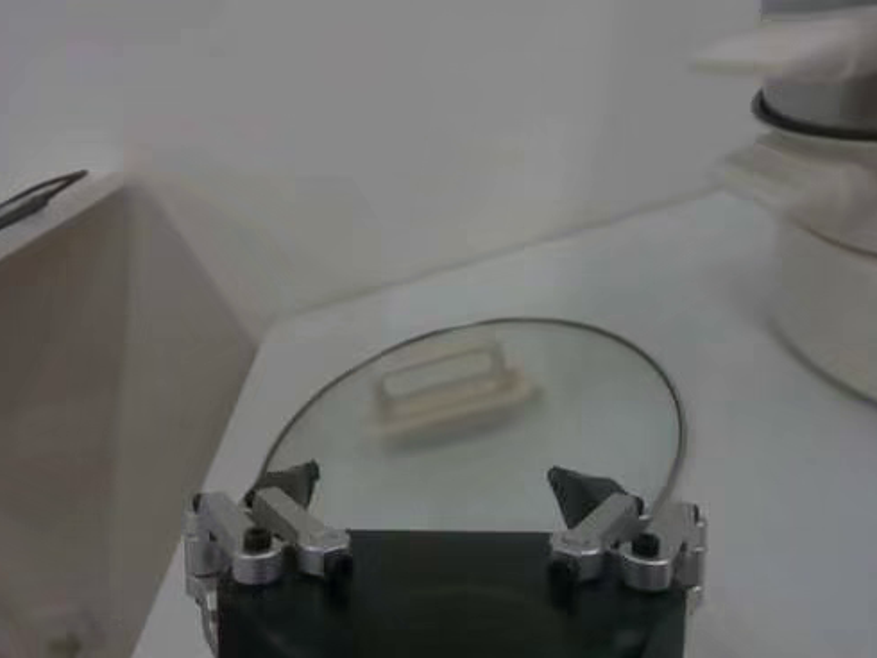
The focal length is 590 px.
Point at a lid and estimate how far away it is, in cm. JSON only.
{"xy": [494, 401], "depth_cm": 35.8}
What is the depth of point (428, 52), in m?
0.539
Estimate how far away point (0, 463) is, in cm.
72.0
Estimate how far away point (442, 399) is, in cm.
36.3
